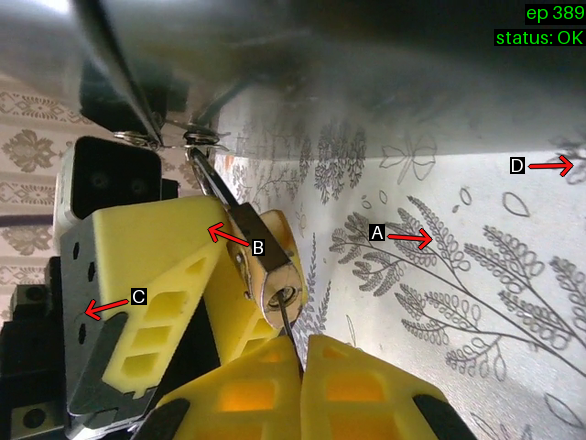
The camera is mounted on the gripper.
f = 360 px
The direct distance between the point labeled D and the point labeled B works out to 0.081 meters.
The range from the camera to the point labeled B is 0.098 meters.
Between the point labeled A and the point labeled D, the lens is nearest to the point labeled D.
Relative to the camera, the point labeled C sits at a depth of 0.096 meters.
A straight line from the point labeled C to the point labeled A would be 0.094 meters long.
